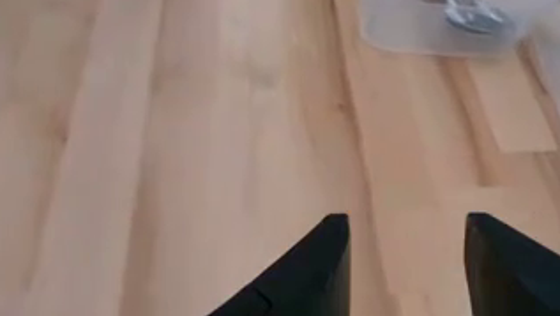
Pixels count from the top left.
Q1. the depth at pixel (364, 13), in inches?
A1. 16.5

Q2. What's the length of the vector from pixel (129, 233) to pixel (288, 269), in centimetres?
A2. 27.4

